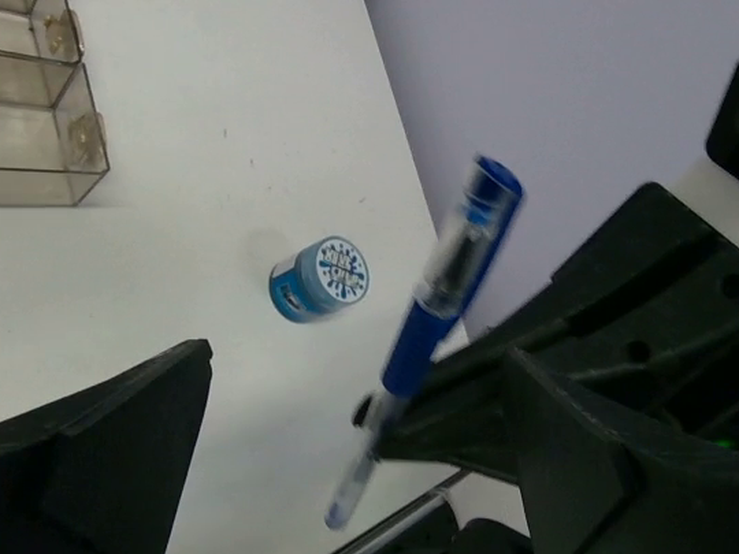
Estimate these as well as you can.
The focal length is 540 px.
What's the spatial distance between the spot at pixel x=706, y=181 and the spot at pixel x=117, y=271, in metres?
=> 0.383
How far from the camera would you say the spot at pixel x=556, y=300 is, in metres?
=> 0.171
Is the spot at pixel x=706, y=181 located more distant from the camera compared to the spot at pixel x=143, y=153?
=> No
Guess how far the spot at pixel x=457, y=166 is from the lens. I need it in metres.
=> 0.741
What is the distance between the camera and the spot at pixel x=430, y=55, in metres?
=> 0.754
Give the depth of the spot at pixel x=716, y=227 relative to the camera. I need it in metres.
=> 0.175
